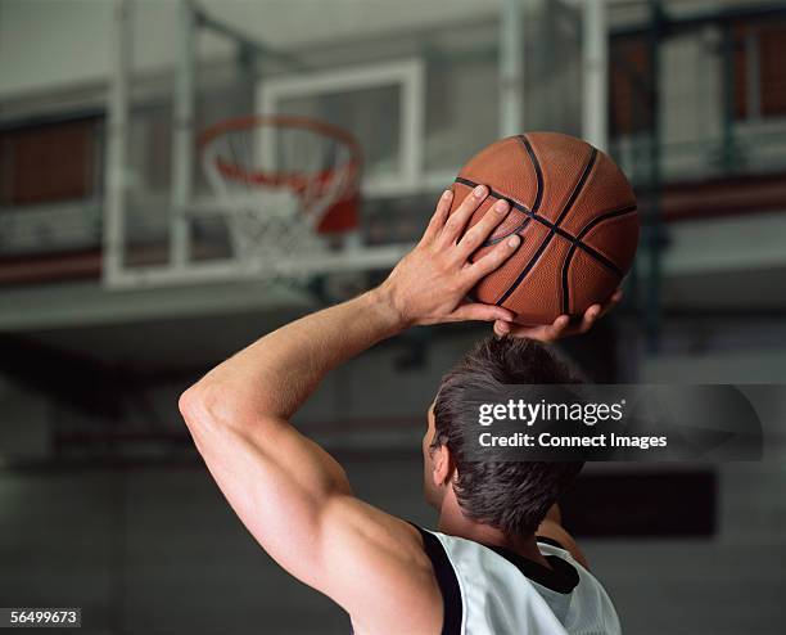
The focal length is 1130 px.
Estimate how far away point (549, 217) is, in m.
1.698
